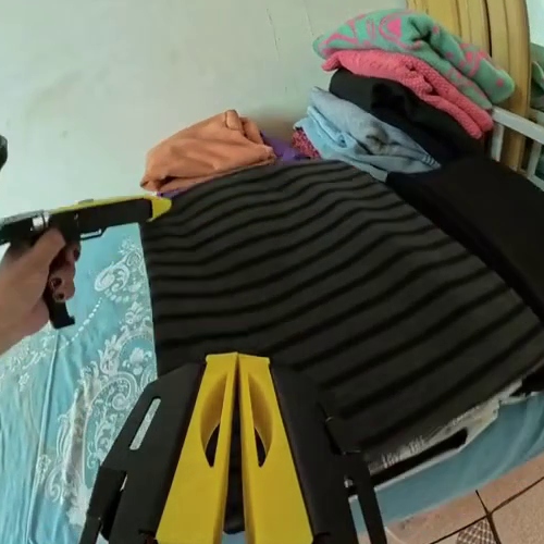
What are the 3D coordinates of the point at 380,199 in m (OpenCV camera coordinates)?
(0.096, -0.068, 0.271)

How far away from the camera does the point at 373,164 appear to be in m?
0.52

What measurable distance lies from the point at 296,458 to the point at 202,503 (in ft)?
0.09

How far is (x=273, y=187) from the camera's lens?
0.998 ft

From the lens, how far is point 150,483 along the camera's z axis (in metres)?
0.06

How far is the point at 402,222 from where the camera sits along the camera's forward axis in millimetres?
243

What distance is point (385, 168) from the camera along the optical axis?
0.52 meters

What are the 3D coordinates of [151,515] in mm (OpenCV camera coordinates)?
(-26, 51, 47)

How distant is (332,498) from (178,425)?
4.5cm

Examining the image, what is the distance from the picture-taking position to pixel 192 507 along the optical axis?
2.02 inches

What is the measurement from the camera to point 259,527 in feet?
0.16

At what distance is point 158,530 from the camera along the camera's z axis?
44 mm

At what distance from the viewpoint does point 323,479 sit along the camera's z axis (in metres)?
0.06

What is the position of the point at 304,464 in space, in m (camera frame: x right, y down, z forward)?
(0.009, 0.047, 0.065)

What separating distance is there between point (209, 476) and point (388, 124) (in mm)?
554

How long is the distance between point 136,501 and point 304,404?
0.182ft
